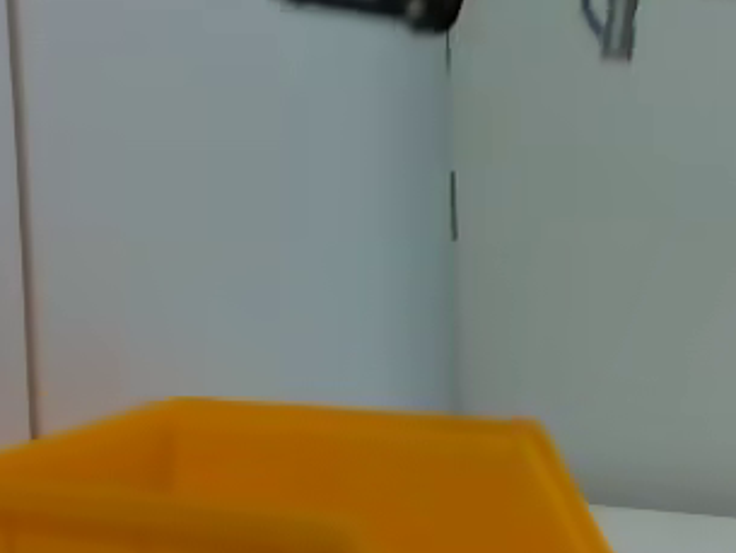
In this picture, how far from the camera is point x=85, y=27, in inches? 24.0 inches
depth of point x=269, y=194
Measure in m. 0.746 metres
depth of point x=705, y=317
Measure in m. 0.881 metres
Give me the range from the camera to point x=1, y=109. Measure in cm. 57.1 centimetres
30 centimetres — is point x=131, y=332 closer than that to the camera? no
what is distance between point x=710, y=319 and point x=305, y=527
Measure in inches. 18.8 inches
